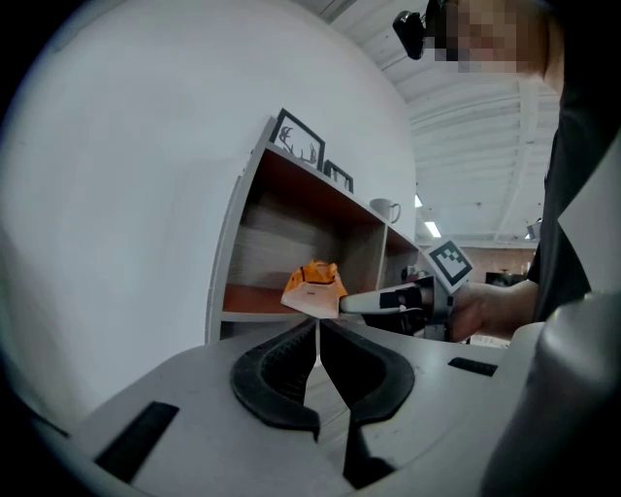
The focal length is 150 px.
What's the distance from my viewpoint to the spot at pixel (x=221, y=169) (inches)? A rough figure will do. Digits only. 9
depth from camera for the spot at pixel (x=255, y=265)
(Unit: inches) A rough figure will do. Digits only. 11
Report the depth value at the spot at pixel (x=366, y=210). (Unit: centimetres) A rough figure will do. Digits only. 28
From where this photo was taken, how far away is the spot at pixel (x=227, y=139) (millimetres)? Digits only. 233
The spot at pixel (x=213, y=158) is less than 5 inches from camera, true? nope
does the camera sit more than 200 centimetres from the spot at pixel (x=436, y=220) yep
